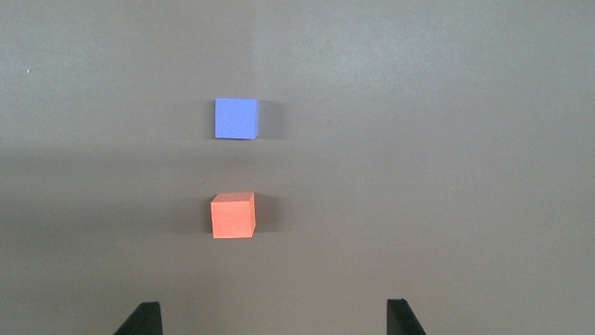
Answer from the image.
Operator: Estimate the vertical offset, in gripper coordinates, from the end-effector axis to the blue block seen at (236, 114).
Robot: 92 mm up
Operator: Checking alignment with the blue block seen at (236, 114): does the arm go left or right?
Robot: left
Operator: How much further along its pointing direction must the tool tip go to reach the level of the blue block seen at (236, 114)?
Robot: 427 mm
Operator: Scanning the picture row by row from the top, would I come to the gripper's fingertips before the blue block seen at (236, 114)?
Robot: no
